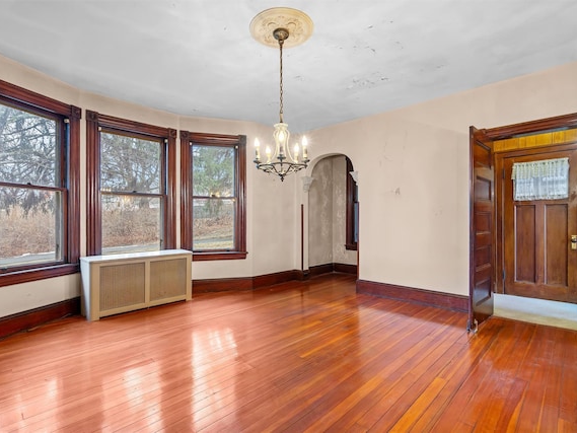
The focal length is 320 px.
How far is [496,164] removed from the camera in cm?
527

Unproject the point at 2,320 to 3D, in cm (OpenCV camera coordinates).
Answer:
(-298, 109, 330)

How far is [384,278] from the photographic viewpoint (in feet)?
16.3

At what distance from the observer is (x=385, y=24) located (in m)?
2.69

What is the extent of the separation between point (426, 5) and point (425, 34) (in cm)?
42

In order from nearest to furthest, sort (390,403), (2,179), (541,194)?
1. (390,403)
2. (2,179)
3. (541,194)

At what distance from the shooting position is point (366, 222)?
5213 millimetres

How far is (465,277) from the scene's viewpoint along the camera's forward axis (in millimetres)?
4136

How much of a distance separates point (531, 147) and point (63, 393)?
6436 mm

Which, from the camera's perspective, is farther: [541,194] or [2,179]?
[541,194]

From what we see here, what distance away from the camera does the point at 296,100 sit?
4.46 metres

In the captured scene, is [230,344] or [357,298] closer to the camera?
[230,344]

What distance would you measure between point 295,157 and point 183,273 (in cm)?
279

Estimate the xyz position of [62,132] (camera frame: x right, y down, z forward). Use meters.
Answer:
(-2.85, -1.06, 4.00)

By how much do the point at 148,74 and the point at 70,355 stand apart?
3.02m

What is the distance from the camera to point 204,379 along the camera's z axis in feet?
8.16

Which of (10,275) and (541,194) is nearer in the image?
(10,275)

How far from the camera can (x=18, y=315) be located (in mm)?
3461

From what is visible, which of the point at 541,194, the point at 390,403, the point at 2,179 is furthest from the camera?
the point at 541,194

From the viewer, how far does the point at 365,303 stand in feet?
15.0

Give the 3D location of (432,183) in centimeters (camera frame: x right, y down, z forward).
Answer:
(202, -47, 444)

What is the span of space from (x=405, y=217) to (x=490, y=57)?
2240 millimetres

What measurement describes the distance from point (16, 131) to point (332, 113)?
4037 mm
